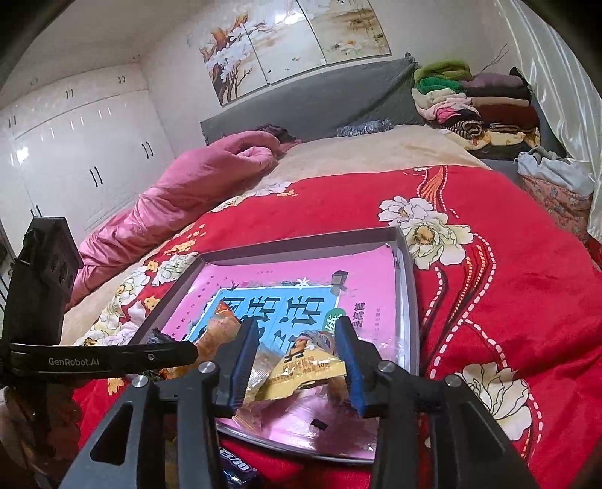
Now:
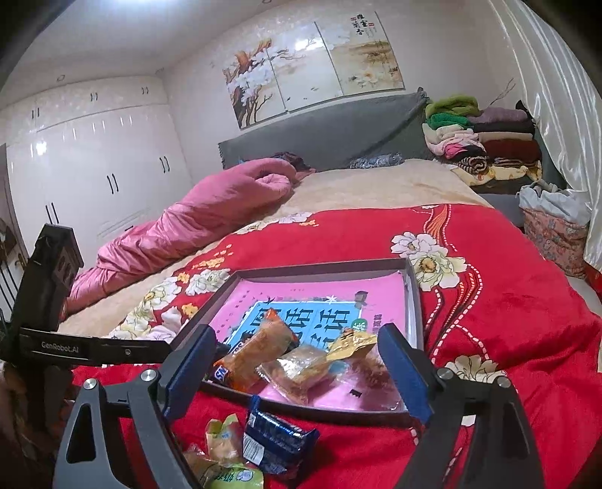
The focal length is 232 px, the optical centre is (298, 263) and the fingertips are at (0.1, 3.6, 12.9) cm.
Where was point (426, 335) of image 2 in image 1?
[424, 334]
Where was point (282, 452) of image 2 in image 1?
out of view
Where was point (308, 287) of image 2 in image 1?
[277, 269]
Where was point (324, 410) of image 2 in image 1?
[279, 443]
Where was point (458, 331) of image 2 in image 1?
[468, 329]
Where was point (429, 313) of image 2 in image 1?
[428, 301]
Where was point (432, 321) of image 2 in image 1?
[432, 313]
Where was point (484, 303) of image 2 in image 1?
[500, 287]
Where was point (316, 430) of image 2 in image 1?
[261, 475]
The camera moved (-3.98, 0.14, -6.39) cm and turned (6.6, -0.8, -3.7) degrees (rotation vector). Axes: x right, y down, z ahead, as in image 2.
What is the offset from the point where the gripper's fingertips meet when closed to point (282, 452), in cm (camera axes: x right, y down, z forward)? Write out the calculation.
Same point in image 1: out of view, so can't triangulate
Depth by eye ~ 12.8 cm
Right of the camera ~ -1.2 cm
Down from the camera ~ 14.0 cm
From the fingertips = (right, down, depth) - fingertips = (-1.2, 14.0, 12.8) - (0.1, 3.6, 12.9) = (-1.3, 10.4, -0.1) cm
Between the fingers? no
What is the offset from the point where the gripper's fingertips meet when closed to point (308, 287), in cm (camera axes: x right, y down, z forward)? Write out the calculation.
Same point in image 1: (277, 269)
Lens distortion: small
Corrected for the turn = (277, 269) rotated by (-6.6, 0.8, 3.7) degrees = (279, 295)
Shift in x = 279 - 308 = -29 px
Pixels from centre = 279 - 298 = -19 px
Depth = (focal length * move right - pixels from centre * move ahead) / shift = (232 * (-3.98) - (-19) * (-6.39)) / (-29) = (-923.36 - 121.41) / (-29) = -1044.77 / (-29) = 36.0 cm
Right of the camera = (x - centre x) * depth / focal length = (308 - 298) * 36.0 / 232 = 1.6 cm
Down from the camera = (y - centre y) * depth / focal length = (287 - 263) * 36.0 / 232 = 3.7 cm
From the fingertips = (right, down, depth) - fingertips = (1.6, 3.7, 36.0) - (0.1, 3.6, 12.9) = (1.5, 0.1, 23.1) cm
Between the fingers? no
